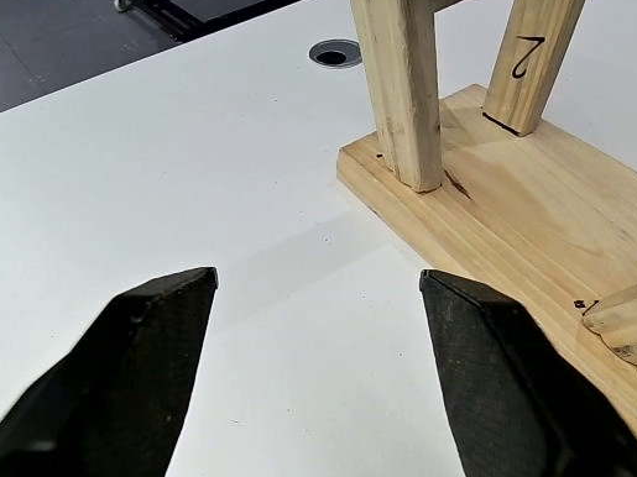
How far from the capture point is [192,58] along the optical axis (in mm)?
394

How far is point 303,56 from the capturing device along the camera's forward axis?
392mm

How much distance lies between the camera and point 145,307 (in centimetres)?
6.9

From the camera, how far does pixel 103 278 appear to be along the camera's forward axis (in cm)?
23.5

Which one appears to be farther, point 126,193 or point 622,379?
point 126,193

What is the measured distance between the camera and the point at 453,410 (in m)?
0.08

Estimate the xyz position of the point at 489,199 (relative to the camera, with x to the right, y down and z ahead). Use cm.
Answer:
(10.3, -2.3, 22.5)

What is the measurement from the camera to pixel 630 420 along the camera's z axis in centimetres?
15.3

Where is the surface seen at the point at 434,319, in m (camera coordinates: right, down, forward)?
(0.029, 0.020, 0.093)

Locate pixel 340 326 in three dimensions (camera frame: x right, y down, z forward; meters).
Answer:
(0.012, 0.049, 0.206)

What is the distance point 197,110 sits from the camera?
1.120ft

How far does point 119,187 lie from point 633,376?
0.32 meters

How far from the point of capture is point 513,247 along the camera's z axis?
20.3 centimetres

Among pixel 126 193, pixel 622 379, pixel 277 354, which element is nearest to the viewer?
pixel 622 379

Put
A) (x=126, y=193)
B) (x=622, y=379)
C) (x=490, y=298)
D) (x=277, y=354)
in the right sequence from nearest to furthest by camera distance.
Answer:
(x=490, y=298)
(x=622, y=379)
(x=277, y=354)
(x=126, y=193)

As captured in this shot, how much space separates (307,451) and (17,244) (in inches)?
9.17

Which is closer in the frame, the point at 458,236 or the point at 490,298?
the point at 490,298

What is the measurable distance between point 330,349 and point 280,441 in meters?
0.05

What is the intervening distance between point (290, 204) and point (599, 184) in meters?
0.20

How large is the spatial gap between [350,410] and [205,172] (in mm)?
201

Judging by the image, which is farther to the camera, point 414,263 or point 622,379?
point 414,263

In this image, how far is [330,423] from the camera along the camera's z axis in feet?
0.58
